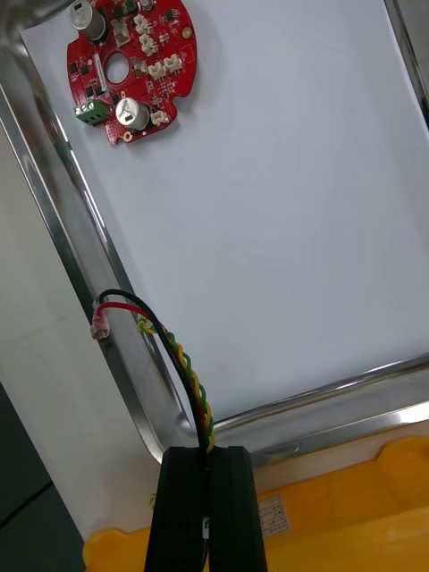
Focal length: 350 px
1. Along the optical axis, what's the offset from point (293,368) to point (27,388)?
3.8 centimetres.
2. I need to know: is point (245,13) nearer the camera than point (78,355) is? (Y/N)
Y.
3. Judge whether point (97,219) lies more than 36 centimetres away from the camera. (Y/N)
N.
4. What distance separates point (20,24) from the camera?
22.9 centimetres.
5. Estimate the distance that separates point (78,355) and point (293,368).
16.0 centimetres.
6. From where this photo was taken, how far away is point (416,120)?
20.8 centimetres.
